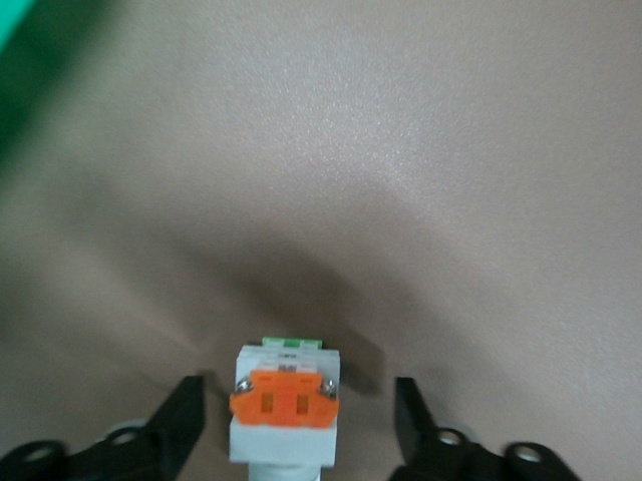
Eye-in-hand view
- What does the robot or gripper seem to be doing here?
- It seems to be positioning its open fingers around a small part, perhaps to grasp or release it.
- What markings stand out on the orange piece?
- Two small dark rectangles
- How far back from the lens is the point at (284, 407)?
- 14.0 cm
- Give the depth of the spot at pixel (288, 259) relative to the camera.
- 15.1 cm
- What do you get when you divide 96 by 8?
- 12
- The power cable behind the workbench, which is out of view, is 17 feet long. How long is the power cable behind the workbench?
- 17 feet
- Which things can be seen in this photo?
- A pale block-shaped part with an orange piece on it, two black gripper fingers, a plain greyish-beige surface and a blurry green shape in a corner.
